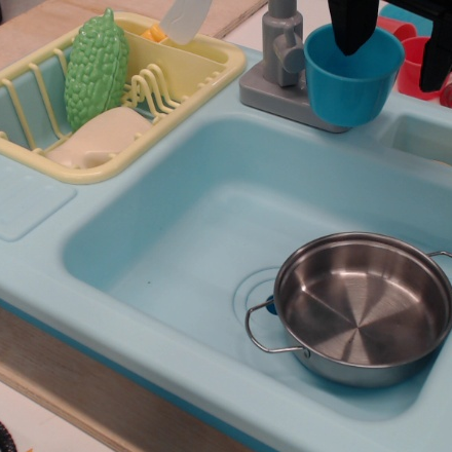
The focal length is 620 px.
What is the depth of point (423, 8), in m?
0.310
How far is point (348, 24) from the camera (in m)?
0.340
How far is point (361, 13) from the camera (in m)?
0.345
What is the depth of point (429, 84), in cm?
33.4
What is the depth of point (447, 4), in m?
0.302
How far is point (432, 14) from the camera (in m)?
0.309
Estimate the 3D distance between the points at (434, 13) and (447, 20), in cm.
1.6
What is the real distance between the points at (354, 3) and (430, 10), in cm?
4.5
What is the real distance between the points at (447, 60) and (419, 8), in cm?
2.9
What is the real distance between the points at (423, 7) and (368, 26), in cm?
5.4
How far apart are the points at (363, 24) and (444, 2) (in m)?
0.060
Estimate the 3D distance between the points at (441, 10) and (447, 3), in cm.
0.4
